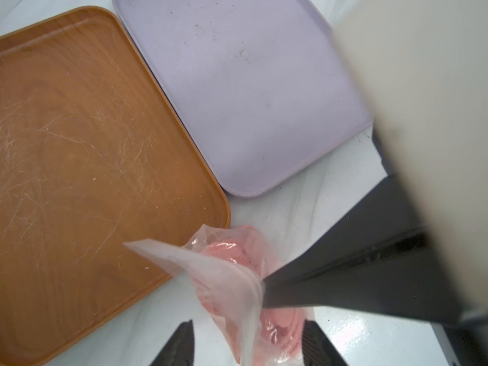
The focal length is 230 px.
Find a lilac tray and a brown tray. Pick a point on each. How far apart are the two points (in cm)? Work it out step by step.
Lilac tray: at (244, 90), depth ≈ 27.0 cm
Brown tray: at (64, 162), depth ≈ 23.4 cm
Difference in the image plane ≈ 19.9 cm
Depth difference = 27.0 - 23.4 = 3.6 cm
Distance = √(difference in the image plane² + depth difference²) = √(19.9² + 3.6²) = 20.2 cm
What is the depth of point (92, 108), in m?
0.251
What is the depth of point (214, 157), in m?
0.247
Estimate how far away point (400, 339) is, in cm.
22.2
